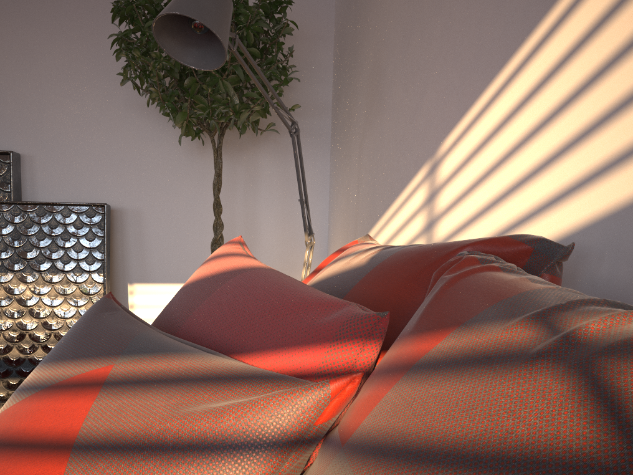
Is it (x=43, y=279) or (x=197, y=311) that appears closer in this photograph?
(x=197, y=311)

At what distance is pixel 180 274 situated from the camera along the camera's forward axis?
280cm

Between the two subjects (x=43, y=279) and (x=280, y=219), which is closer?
(x=43, y=279)

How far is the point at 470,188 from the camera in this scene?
1.17 m

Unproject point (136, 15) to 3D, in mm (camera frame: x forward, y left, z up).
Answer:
(2247, 715, 882)

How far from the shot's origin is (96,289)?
254 centimetres

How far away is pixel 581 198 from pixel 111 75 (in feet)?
7.98

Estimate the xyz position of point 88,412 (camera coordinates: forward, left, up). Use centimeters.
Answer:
(60, 25, -19)

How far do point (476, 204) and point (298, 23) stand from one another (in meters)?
1.97

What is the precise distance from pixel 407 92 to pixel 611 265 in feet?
3.28

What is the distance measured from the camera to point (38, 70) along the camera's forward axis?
2.63 metres

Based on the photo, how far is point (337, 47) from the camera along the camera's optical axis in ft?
8.94

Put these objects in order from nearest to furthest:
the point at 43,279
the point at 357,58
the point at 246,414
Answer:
the point at 246,414
the point at 357,58
the point at 43,279

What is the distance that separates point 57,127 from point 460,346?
2657mm

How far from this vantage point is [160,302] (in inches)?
110

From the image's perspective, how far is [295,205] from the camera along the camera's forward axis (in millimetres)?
2858

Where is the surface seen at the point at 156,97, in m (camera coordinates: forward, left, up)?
(2.38, 0.68, 0.59)

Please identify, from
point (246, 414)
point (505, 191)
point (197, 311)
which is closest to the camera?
point (246, 414)

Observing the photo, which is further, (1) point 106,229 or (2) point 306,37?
(2) point 306,37

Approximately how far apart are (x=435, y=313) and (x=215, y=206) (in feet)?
6.44

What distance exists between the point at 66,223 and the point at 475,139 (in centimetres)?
202

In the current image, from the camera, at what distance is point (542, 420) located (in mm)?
324

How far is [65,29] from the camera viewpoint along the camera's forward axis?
2636 millimetres
